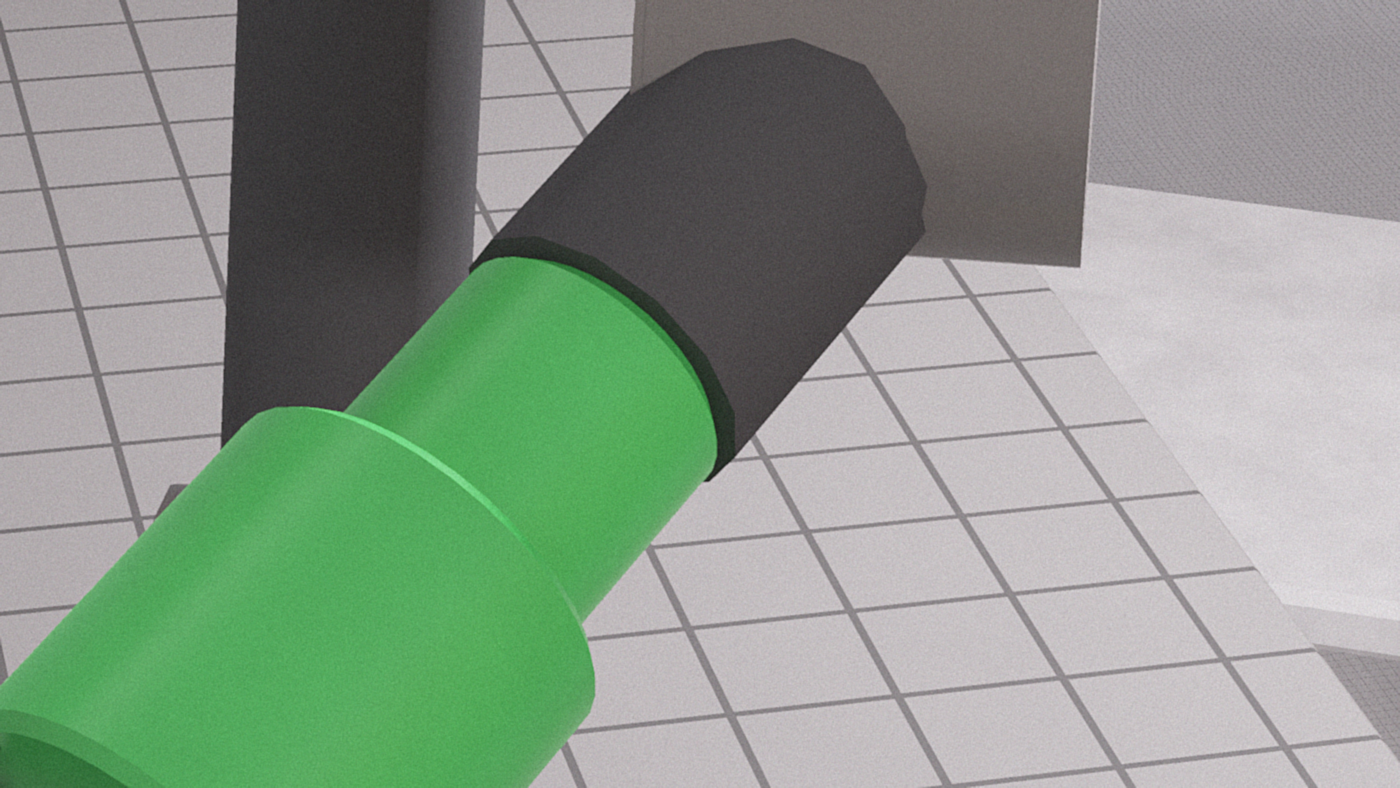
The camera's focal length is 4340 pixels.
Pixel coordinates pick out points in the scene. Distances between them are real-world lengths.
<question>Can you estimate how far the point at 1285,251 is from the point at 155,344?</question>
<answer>Approx. 42.6 in.</answer>
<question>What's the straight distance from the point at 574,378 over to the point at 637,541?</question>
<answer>Approx. 1.0 in.</answer>
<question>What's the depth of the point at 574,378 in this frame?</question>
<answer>Approx. 23.0 in.</answer>
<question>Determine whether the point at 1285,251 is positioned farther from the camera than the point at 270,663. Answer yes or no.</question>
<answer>Yes.</answer>
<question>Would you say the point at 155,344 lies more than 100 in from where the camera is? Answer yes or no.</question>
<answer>No.</answer>
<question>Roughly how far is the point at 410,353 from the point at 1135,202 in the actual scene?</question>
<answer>Approx. 68.8 in.</answer>
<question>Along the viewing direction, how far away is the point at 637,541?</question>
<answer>Approx. 23.3 in.</answer>
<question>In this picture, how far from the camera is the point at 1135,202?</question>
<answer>Approx. 91.1 in.</answer>
